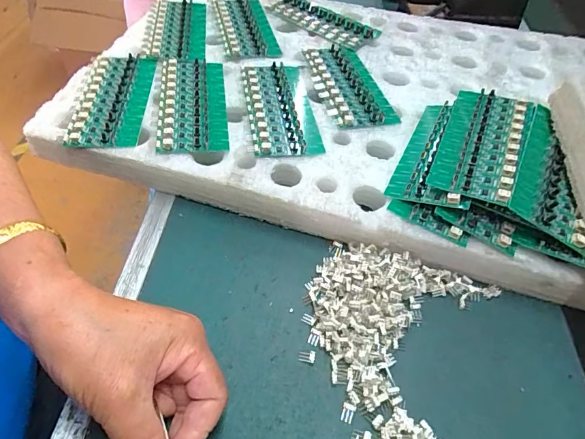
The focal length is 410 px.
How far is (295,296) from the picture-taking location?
12.13 inches

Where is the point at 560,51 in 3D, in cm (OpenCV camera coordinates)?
(31.0, -19.5, 50.4)

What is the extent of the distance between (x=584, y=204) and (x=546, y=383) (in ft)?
0.417

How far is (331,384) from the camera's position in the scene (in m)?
0.270

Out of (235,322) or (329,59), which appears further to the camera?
(329,59)

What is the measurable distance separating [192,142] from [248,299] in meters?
0.145

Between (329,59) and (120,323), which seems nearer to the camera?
(120,323)

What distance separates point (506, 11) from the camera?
0.591 metres

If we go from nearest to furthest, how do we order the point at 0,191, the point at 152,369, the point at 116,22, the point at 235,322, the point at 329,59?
the point at 152,369, the point at 0,191, the point at 235,322, the point at 329,59, the point at 116,22

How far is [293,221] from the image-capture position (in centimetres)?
33.8

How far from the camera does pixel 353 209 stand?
32.6 cm

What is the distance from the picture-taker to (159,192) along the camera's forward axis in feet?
1.178

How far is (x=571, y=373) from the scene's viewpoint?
296mm

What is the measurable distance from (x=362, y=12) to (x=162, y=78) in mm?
286

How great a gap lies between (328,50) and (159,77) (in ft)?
0.630

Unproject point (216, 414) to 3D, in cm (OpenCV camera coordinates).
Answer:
(-4.1, 10.5, 22.0)

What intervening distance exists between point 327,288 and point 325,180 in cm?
9.0

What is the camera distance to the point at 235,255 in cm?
32.8

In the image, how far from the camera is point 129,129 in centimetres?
35.9

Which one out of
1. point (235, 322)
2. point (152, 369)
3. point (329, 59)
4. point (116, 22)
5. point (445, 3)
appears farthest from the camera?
point (116, 22)

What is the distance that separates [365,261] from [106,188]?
1224 millimetres

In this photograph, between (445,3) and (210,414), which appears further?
(445,3)

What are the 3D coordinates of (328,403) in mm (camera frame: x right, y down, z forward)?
(22, 117, 263)
